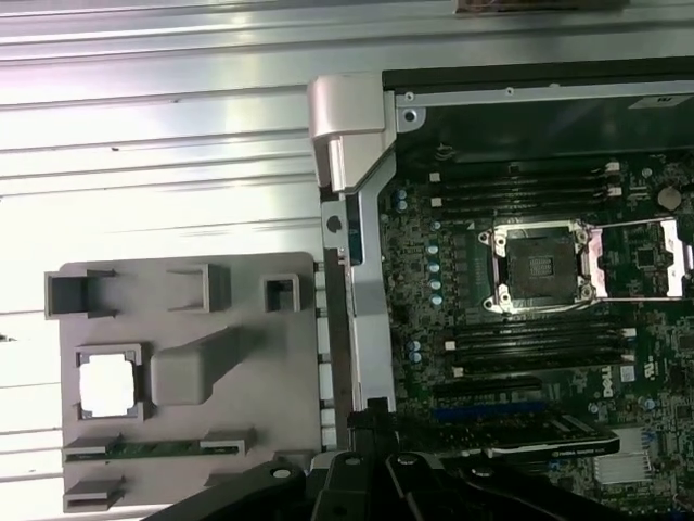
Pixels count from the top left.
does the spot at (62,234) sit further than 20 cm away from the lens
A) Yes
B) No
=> A)
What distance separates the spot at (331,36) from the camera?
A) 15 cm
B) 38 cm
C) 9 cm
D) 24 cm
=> B)
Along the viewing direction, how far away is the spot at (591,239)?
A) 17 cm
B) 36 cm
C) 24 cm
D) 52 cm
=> B)
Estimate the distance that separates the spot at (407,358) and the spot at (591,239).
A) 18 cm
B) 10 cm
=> A)
